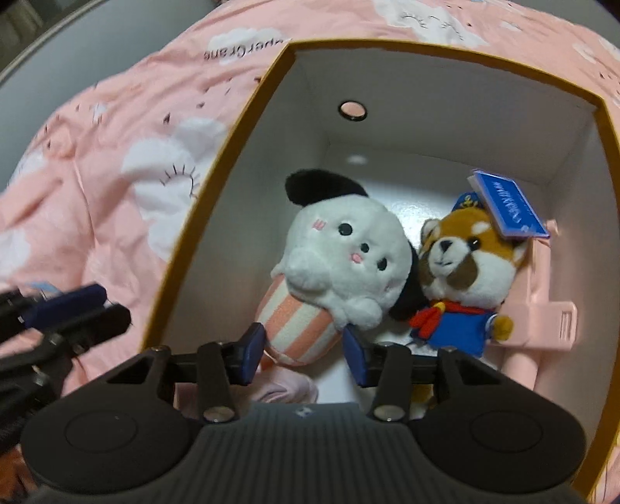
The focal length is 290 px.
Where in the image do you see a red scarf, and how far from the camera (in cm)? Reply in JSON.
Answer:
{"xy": [428, 318], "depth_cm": 15.2}

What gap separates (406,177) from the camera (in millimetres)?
227

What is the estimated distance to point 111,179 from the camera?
30.0 centimetres

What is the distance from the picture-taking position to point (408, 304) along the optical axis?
0.17 m

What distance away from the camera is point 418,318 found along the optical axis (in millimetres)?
154

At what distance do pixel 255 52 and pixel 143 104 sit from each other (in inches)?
8.58

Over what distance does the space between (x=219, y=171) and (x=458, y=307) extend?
15.1 centimetres

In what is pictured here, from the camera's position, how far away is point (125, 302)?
0.28 metres

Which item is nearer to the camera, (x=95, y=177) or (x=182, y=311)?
(x=182, y=311)

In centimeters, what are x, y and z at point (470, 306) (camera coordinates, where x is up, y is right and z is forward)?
(-2.5, 9.3, 14.4)

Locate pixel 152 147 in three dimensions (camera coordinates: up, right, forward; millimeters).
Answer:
(142, -190, 308)

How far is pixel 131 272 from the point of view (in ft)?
0.94

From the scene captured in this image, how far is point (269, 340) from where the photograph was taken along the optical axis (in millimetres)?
160

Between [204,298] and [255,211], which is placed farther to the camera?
[255,211]

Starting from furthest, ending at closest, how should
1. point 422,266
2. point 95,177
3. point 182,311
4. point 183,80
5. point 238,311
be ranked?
1. point 183,80
2. point 95,177
3. point 238,311
4. point 422,266
5. point 182,311

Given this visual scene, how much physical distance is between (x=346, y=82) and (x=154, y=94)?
0.40 m

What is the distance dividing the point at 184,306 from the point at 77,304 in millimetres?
86

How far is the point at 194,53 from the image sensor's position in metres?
0.44
